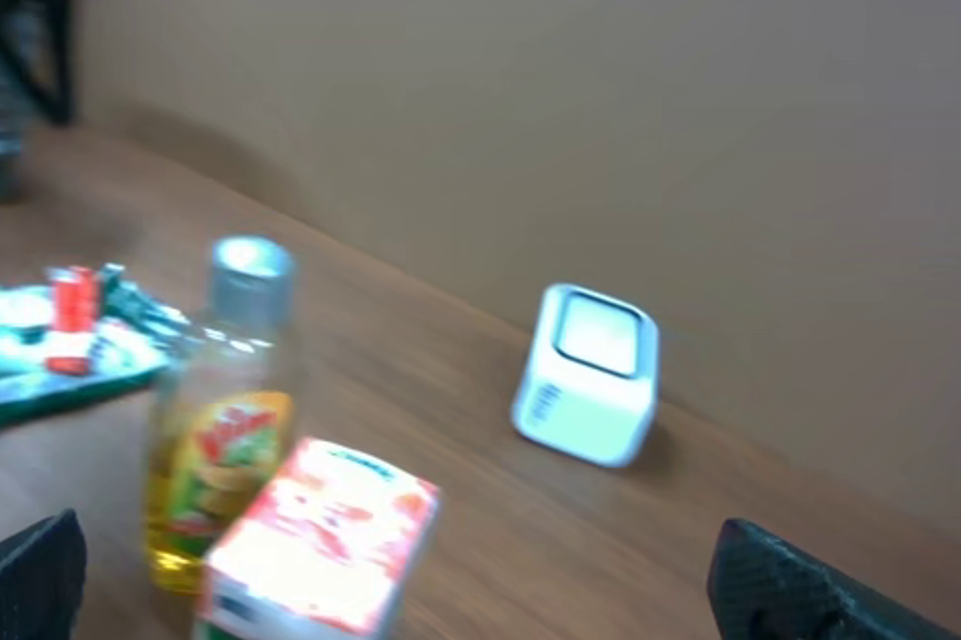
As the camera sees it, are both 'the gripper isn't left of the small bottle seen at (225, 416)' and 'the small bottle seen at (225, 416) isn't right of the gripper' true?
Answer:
Yes.
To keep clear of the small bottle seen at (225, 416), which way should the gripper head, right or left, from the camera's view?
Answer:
Right.
